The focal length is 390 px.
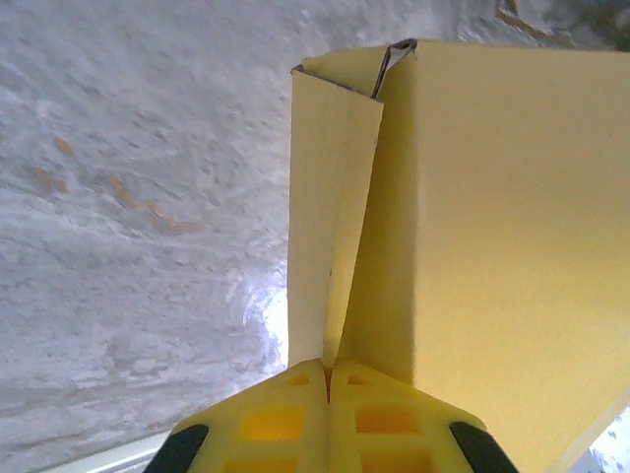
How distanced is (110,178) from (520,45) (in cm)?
13.2

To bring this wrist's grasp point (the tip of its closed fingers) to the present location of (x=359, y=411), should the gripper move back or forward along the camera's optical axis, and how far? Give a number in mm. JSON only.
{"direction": "back", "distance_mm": 24}

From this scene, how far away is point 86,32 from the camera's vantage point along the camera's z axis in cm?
6.9

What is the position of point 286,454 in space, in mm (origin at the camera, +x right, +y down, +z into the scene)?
(-5, 32, 57)

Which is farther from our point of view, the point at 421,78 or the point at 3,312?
the point at 3,312

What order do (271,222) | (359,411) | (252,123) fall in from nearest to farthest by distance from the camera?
(359,411) < (252,123) < (271,222)

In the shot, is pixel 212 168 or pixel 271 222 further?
pixel 271 222

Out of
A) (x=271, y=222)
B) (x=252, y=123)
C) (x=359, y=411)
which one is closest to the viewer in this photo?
(x=359, y=411)

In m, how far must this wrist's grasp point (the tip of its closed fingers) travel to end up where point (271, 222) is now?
0.061

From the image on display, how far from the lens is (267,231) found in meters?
0.136

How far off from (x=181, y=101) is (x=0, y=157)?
0.124 feet

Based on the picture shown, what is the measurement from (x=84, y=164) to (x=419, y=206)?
0.249 feet

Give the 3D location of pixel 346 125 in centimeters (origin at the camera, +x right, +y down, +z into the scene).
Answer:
(0.5, -2.0, 7.1)

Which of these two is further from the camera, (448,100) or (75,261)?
(75,261)

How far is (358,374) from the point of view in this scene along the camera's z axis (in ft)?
0.265

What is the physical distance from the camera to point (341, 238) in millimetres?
79

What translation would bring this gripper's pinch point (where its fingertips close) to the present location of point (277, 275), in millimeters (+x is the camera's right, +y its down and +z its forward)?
(-19, -19, 69)

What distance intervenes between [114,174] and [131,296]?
0.051 m

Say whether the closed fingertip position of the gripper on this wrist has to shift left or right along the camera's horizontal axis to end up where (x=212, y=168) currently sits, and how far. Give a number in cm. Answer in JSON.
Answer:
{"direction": "left", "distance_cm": 3.1}

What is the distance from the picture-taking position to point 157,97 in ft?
0.275

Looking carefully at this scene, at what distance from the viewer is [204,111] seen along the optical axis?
9.2 centimetres

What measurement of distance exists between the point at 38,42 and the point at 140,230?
0.052 m

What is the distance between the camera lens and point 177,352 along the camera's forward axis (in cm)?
17.0

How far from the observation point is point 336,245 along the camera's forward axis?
0.079 m

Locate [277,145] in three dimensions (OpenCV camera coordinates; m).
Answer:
(-0.012, -0.026, 0.110)

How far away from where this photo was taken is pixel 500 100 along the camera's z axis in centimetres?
8.5

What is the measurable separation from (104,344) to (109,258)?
48mm
